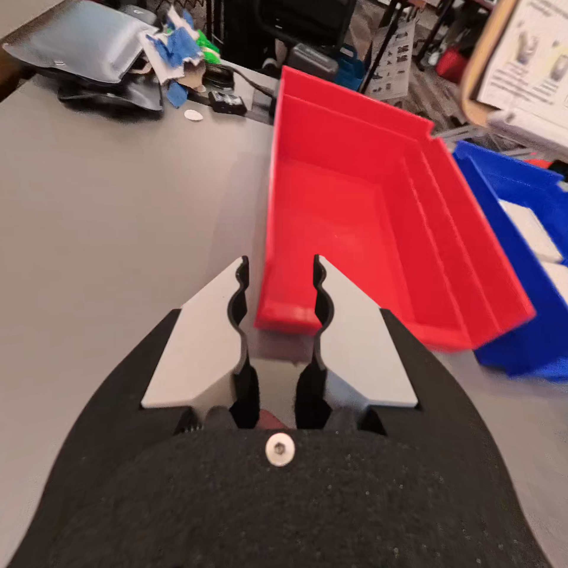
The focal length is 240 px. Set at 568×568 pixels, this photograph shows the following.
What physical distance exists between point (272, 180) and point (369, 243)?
0.625ft

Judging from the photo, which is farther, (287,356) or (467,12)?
(467,12)

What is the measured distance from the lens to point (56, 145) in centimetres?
26.1

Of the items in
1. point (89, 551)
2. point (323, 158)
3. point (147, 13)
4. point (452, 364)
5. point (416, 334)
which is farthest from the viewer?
point (147, 13)

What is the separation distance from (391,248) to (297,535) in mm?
341

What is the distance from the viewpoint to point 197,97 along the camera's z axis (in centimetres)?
38.1

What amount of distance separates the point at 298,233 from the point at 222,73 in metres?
0.33

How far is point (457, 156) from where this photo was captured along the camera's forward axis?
32.4cm

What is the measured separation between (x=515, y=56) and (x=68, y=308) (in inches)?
22.83

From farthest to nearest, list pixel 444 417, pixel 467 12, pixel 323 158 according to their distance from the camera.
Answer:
pixel 467 12, pixel 323 158, pixel 444 417

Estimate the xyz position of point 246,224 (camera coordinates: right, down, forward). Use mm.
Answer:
(-44, -70, 283)

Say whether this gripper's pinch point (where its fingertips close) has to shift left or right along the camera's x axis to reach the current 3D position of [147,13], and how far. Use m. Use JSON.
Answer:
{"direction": "left", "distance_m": 0.226}

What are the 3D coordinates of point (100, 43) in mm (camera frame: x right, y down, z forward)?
(-238, -312, 309)

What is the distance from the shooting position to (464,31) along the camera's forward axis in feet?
10.87

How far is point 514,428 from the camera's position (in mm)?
249

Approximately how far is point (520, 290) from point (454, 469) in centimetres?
21.4

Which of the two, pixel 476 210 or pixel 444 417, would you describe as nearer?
pixel 444 417

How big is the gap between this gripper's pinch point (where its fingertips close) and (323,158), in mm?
281

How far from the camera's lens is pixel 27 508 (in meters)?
0.14

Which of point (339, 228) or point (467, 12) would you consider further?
point (467, 12)

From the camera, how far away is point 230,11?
4.636 ft

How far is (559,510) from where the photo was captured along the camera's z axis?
8.69 inches

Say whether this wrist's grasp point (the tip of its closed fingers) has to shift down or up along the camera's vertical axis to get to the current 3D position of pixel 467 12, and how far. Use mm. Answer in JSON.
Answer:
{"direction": "up", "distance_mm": 3348}

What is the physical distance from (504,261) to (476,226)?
4.7 centimetres

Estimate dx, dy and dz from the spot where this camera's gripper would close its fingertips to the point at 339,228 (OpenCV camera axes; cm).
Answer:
(7.5, -6.1, 17.0)

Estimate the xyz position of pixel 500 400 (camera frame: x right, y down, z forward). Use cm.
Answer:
(23.8, 12.8, 26.2)

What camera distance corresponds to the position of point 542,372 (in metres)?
0.23
